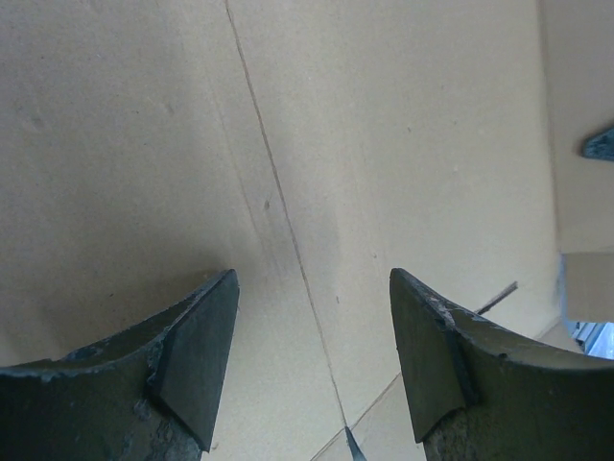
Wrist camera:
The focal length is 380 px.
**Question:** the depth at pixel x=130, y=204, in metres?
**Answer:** 0.123 metres

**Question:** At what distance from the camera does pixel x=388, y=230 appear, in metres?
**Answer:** 0.212 metres

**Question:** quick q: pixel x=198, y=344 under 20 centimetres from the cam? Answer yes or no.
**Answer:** yes

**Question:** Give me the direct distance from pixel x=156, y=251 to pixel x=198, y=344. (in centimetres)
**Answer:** 4.3 centimetres

